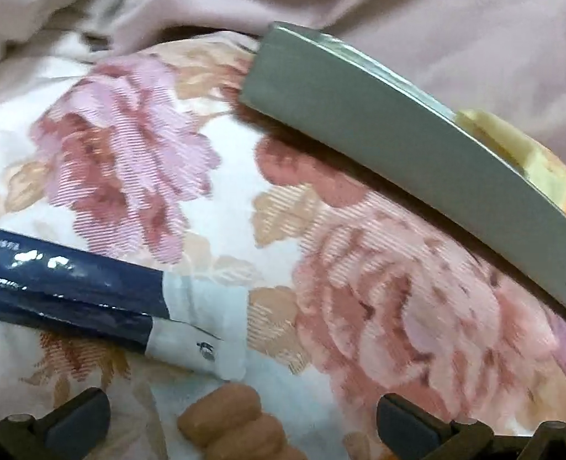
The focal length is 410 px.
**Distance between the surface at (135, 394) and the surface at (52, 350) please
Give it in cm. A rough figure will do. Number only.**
4

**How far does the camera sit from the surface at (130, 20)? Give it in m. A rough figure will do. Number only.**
0.25

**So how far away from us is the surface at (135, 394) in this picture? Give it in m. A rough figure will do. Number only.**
0.13

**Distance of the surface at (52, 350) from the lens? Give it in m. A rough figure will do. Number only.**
0.13

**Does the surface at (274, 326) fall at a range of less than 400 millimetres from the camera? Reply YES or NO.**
YES

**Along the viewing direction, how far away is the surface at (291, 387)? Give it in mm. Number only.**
162

